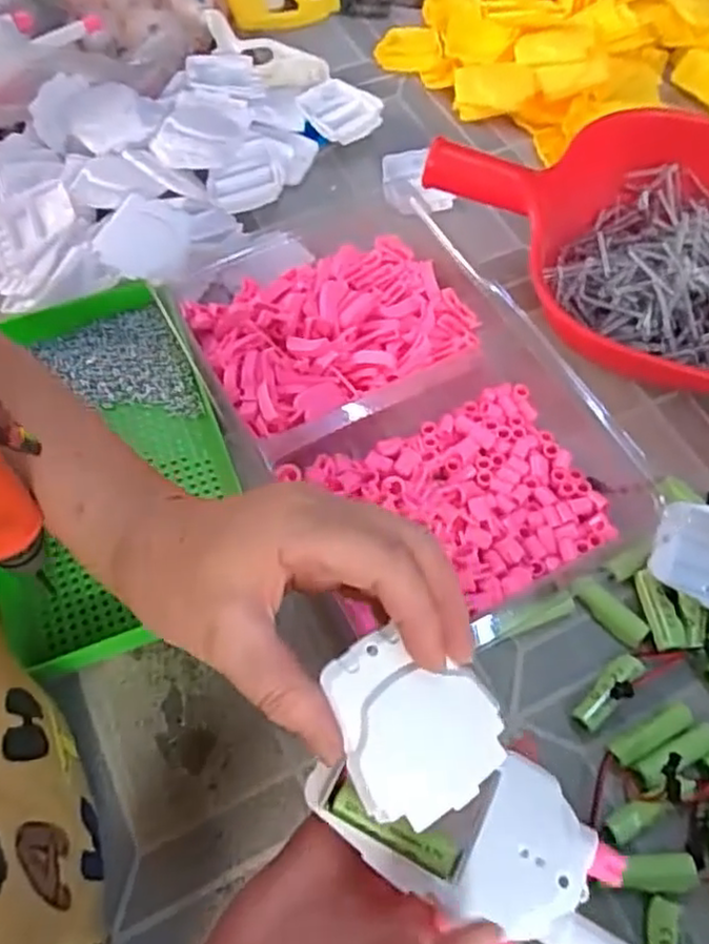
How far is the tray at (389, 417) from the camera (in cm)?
48.0
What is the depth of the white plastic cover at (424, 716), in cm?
26.1
